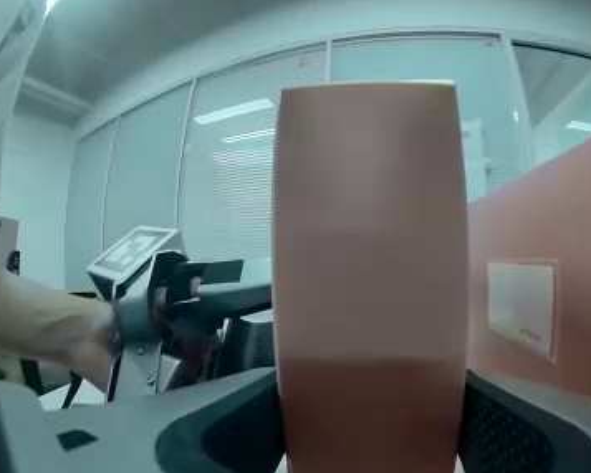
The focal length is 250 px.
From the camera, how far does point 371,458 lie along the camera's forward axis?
6.8cm

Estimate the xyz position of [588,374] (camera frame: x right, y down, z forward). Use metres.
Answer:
(0.135, 0.069, 0.056)

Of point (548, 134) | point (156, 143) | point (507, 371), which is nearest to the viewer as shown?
point (507, 371)

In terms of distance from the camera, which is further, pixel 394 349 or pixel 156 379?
pixel 156 379

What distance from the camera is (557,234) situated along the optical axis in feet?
0.296

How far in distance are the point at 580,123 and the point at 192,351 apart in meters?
2.579

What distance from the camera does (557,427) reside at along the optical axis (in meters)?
0.025

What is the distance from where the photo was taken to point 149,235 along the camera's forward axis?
8.44 inches

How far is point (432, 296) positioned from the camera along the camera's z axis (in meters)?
0.064

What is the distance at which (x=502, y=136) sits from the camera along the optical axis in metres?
0.962

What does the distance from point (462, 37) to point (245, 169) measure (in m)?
1.585

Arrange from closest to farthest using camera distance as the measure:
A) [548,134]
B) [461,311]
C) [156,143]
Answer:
[461,311] → [548,134] → [156,143]

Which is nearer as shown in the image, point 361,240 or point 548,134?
point 361,240

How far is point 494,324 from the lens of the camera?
0.164 meters

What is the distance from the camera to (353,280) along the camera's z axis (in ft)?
0.232

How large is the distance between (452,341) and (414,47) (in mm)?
1747

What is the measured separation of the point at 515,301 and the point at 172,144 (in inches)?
87.61

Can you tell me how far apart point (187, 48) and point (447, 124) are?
8.912 ft

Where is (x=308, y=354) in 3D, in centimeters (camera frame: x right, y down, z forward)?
(0.3, 3.7, 7.4)

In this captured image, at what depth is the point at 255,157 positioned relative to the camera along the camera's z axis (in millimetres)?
1554

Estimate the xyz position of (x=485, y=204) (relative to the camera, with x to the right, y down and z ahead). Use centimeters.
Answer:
(17.2, -3.3, 18.5)

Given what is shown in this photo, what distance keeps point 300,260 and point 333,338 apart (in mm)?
26

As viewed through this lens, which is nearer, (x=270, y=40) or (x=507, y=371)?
(x=507, y=371)
